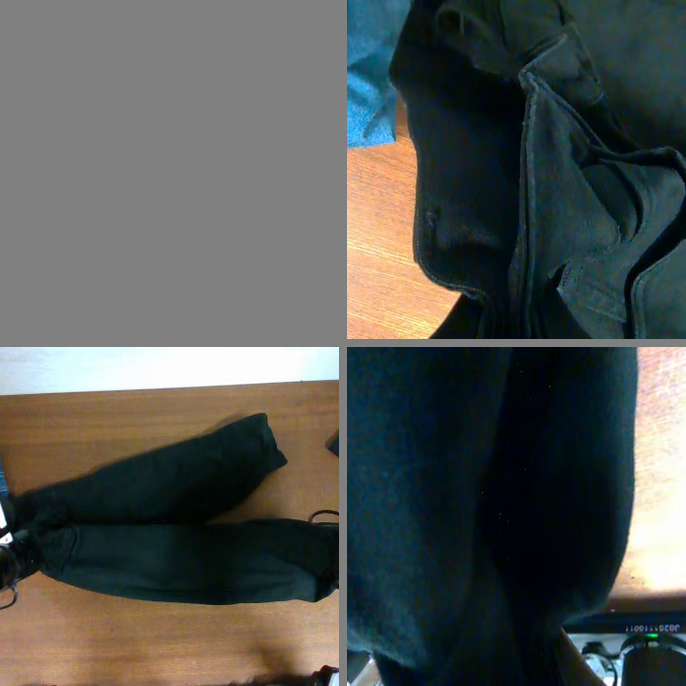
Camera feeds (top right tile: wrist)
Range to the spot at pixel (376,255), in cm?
28.1 cm.
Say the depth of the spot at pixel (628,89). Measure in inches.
11.4 in.
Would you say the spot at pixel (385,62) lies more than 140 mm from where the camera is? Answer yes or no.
Yes.
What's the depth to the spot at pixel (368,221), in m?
0.279 m.
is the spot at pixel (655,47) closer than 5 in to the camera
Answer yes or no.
No.
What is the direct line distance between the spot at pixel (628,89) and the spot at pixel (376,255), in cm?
28.3 cm.
